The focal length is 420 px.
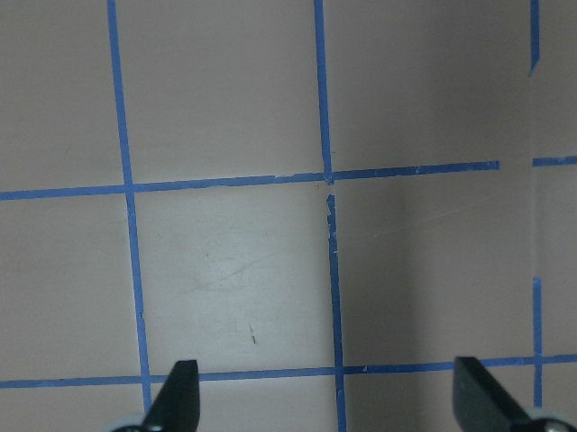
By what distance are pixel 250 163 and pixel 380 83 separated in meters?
0.177

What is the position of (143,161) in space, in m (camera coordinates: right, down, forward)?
(-0.174, -0.067, 0.496)

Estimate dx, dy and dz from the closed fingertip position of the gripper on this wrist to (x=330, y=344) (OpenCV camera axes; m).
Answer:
(0.036, 0.097, 0.349)

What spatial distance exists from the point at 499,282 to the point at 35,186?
56.7cm

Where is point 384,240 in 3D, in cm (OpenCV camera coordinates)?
(11.1, 2.7, 49.6)

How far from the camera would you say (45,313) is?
51.7 cm

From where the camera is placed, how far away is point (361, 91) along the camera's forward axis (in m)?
0.481

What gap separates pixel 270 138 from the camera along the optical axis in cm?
48.9

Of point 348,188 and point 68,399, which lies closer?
point 348,188

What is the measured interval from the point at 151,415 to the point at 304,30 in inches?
17.93

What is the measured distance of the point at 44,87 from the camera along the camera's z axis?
1.609 ft

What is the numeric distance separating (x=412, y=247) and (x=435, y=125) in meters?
0.145

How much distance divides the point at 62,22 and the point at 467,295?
22.58 inches

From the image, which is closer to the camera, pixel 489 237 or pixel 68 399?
pixel 489 237

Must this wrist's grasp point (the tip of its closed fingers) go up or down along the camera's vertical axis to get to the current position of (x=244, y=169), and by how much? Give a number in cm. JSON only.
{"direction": "up", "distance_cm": 11.4}

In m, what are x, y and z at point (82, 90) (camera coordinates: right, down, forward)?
(-0.244, -0.150, 0.490)

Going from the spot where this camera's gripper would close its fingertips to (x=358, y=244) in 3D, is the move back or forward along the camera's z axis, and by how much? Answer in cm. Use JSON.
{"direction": "forward", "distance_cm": 33.7}

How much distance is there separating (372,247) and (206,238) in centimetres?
20.0

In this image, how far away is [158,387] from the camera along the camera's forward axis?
1.708ft

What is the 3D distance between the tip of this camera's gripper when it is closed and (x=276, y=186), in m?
0.348

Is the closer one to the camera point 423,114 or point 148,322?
point 423,114

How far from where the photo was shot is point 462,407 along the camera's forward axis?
5.37 inches

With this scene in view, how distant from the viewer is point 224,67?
1.584 ft

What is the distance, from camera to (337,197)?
0.493 metres

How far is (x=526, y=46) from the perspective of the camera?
18.59 inches
